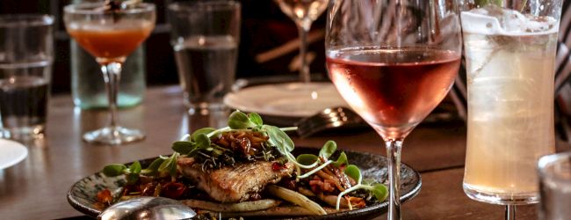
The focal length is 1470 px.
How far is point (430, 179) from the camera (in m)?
1.280
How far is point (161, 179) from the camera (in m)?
1.193
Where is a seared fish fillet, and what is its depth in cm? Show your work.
Location: (234, 179)
Endpoints: (184, 175), (291, 173)
Size in pixels = sqrt((291 - 184)^2 + (175 - 173)^2) = 107 px
Actual size ≈ 8.2 cm
Distance from the camera = focal length * actual size / size in pixels = 1470 * 8.2 / 107 = 112.7 cm
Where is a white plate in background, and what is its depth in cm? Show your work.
Location: (285, 99)
Endpoints: (224, 100), (342, 98)
Size in pixels = sqrt((342 - 224)^2 + (100 - 98)^2) = 118 px
Actual size ≈ 13.5 cm
Distance from the camera = focal length * actual size / size in pixels = 1470 * 13.5 / 118 = 168.2 cm
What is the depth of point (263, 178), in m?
1.127
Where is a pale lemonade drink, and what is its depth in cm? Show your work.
Location: (507, 101)
Endpoints: (503, 203), (510, 10)
Size in pixels = sqrt((510 - 503)^2 + (203 - 10)^2) = 193 px
Actual size ≈ 14.5 cm
Distance from the camera = focal length * actual size / size in pixels = 1470 * 14.5 / 193 = 110.4 cm
